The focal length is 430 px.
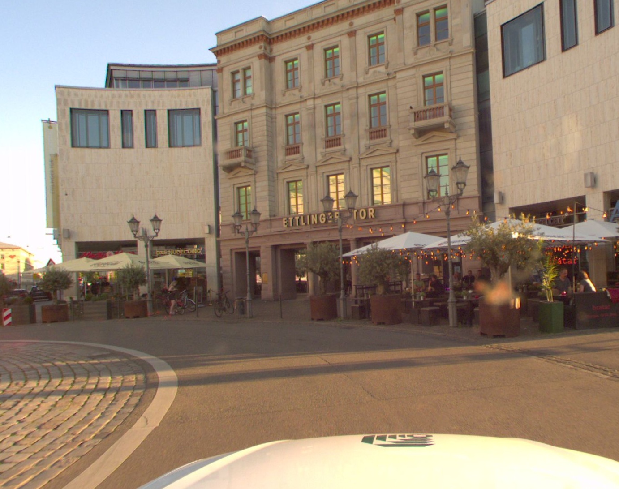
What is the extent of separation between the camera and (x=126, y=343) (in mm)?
11883

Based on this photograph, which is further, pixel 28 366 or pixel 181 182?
pixel 181 182

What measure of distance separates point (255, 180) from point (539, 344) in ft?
73.1

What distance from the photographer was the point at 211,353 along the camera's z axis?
9344 millimetres

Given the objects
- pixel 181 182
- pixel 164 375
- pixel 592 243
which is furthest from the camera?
pixel 181 182

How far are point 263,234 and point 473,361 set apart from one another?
21.4m

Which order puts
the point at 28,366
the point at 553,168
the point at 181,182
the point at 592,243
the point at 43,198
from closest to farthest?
1. the point at 28,366
2. the point at 592,243
3. the point at 553,168
4. the point at 181,182
5. the point at 43,198

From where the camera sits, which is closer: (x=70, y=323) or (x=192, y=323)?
(x=192, y=323)

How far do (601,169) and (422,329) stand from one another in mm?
10318

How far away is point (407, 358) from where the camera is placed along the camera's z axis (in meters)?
7.33

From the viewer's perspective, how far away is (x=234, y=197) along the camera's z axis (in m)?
29.0

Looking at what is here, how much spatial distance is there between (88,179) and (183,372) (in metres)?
27.4

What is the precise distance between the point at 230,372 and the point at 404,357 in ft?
9.51

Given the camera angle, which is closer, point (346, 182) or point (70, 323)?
point (70, 323)

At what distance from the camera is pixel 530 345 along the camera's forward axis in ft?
25.4

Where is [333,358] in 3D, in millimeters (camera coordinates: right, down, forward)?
(470, 2010, 7707)

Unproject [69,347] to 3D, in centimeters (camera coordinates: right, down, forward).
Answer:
(-561, 247, 1162)

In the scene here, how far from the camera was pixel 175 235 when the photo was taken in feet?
101

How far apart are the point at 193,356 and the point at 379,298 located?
605 centimetres

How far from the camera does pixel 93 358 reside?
383 inches

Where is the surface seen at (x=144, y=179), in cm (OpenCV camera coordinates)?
(-1041, -409, 3125)

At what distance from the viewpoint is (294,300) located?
25387 mm

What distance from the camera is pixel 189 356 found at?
9103 millimetres
